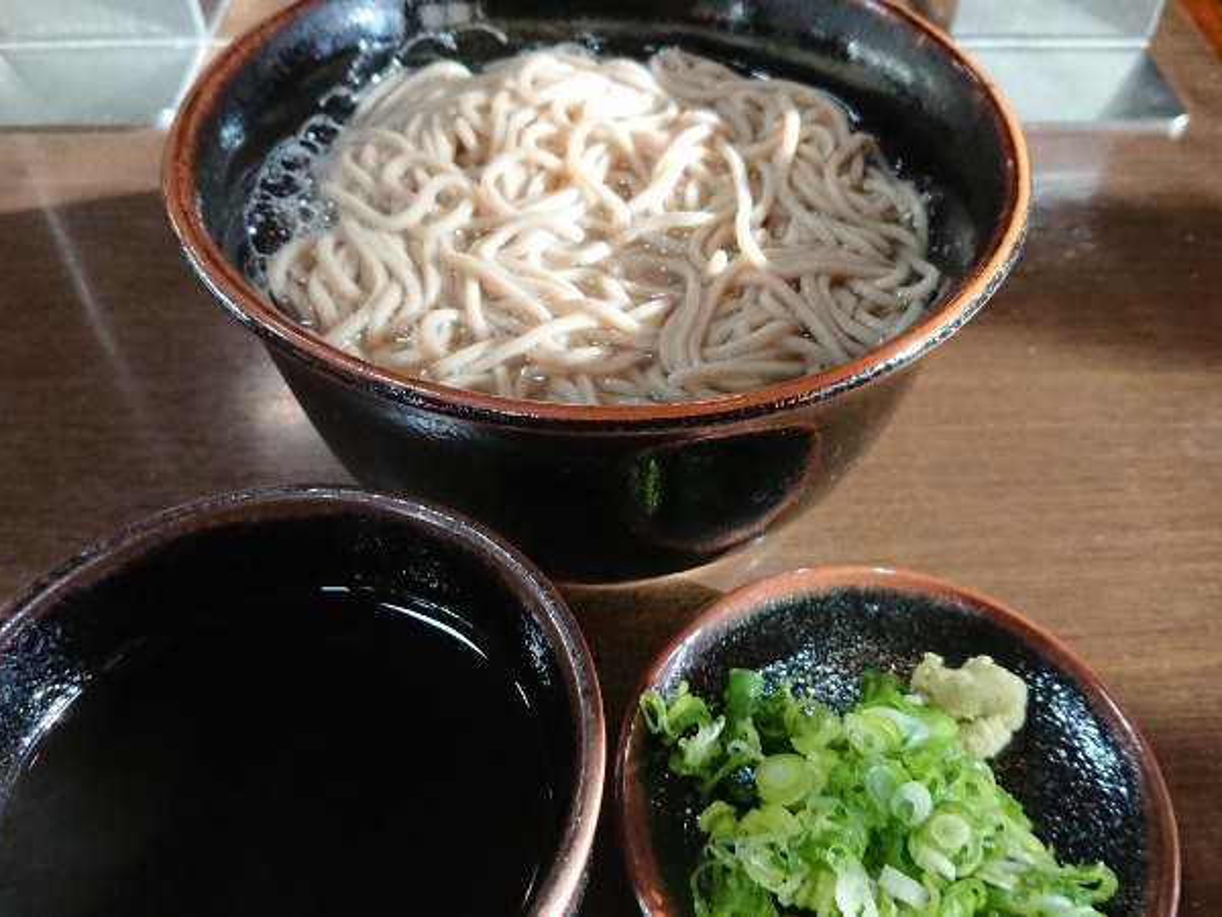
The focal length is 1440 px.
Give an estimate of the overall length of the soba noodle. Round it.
That's around 14 centimeters.
